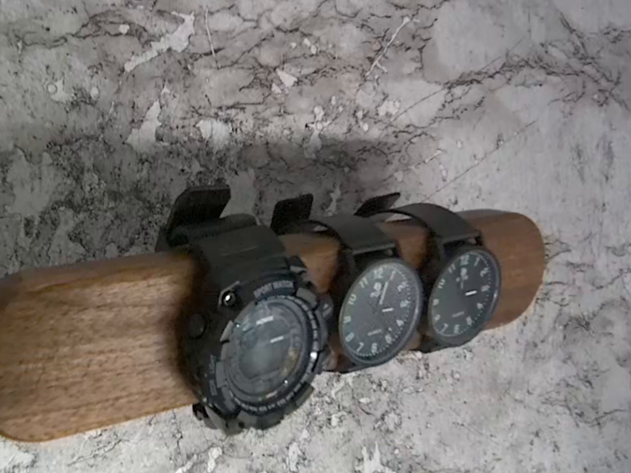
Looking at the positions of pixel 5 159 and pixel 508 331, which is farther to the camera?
pixel 508 331

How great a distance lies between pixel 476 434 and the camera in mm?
384

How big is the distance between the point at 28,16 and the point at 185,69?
0.258 ft

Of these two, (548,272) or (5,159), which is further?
(548,272)

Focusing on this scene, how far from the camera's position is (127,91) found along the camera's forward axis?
0.257m

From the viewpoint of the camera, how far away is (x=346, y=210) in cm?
33.5

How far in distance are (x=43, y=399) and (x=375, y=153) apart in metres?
0.245

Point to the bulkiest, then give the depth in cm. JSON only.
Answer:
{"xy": [257, 349], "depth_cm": 18.0}

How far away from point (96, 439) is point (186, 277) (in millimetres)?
107

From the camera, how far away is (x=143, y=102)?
262mm

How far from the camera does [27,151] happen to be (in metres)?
0.224

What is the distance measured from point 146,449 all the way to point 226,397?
0.101 m

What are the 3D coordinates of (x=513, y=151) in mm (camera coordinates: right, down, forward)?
(118, -50, 423)

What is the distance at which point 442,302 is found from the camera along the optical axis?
0.246 meters

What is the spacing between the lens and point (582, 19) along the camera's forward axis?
478mm

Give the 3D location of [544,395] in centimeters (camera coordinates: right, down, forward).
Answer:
(14.0, 9.9, 42.5)

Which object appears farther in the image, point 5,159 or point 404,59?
point 404,59

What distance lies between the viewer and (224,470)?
27.3cm
